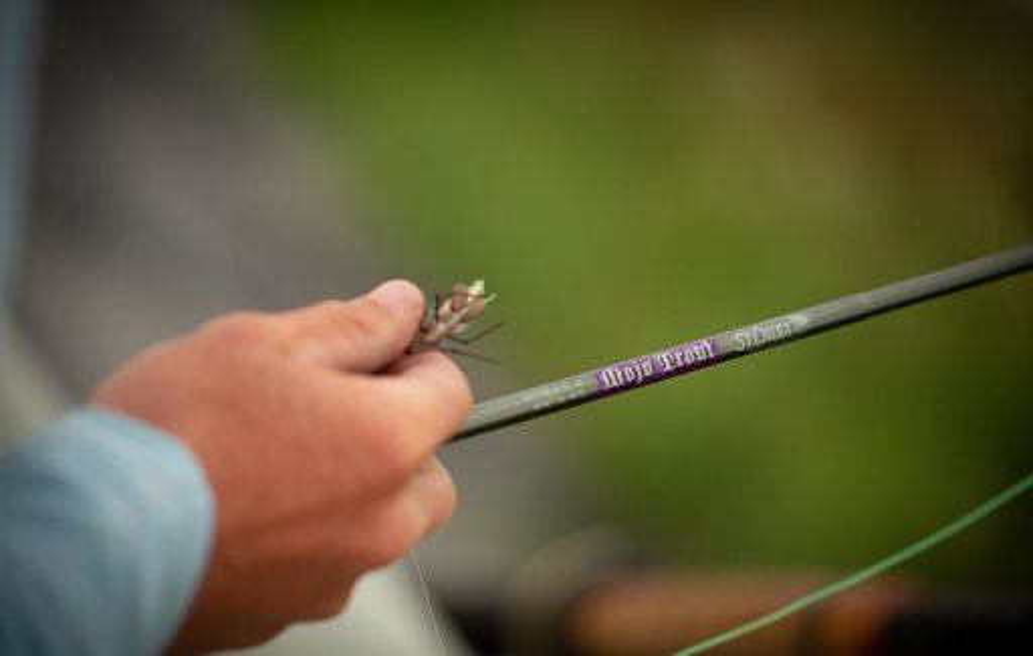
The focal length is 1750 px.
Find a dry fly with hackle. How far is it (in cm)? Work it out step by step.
Pixel: (454, 319)
Edge pixels: (412, 352), (485, 289)
Size in the image = √((485 − 412)² + (352 − 289)²) = 96 px
Actual size ≈ 1.9 cm
Distance from the camera = focal length × actual size / size in the image = 1750 × 1.9 / 96 = 34.6 cm
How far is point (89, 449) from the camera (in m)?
0.30
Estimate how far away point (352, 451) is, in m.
0.31
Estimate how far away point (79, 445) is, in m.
0.30
